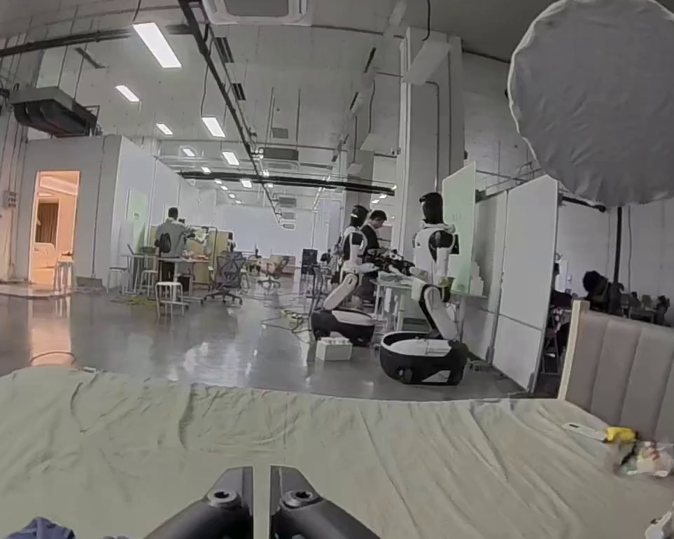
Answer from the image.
<question>Checking: how far is pixel <192, 530> from my camera right now?</question>
<answer>0.07 m</answer>
<question>Checking: how far is pixel <29, 458> from my camera right now?</question>
<answer>0.54 m</answer>
<question>Checking: how far is pixel <79, 115> from my camera right now?</question>
<answer>5.77 m</answer>
